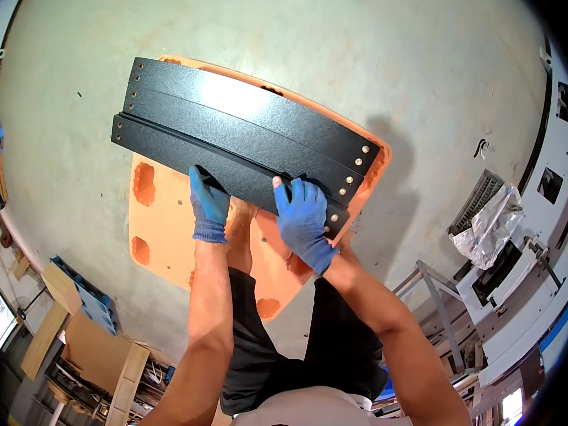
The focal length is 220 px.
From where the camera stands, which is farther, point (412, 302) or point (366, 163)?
point (412, 302)

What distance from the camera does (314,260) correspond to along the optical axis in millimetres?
404

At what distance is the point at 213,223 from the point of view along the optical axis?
39.3 centimetres

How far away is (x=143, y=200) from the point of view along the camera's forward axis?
35.00 inches

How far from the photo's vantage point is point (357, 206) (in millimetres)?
873

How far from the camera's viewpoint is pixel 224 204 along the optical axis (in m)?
0.44

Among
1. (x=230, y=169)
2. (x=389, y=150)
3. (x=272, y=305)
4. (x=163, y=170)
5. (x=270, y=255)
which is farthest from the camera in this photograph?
(x=272, y=305)

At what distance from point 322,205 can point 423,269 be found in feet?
3.48

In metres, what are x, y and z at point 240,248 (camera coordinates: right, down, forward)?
(-0.124, 0.103, 0.615)

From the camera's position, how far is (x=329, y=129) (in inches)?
16.46

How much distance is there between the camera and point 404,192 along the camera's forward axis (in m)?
0.97

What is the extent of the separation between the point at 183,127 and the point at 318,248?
38.2 centimetres

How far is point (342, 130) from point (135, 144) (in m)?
0.47

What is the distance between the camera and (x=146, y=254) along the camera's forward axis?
105.0cm

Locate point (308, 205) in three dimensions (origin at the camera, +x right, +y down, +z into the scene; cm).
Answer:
(4.6, -1.4, 41.2)

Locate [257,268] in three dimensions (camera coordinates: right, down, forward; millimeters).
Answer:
(-125, 265, 1018)

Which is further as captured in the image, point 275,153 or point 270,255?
point 270,255

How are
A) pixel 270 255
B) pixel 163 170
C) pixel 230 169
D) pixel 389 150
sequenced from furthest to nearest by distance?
pixel 270 255 → pixel 163 170 → pixel 389 150 → pixel 230 169

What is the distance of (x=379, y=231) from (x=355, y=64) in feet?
2.68

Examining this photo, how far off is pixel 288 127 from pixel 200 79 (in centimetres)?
21.5

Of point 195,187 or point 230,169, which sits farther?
point 230,169

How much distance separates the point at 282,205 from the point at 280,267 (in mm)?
663

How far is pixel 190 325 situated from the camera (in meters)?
0.31
